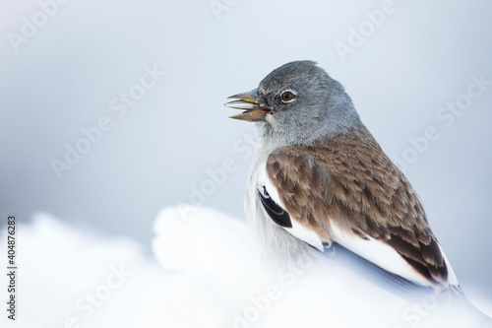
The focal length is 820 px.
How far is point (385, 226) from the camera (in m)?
0.238
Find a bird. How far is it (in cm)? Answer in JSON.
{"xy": [332, 182], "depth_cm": 24.6}
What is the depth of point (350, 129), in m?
0.271
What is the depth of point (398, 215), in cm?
24.1
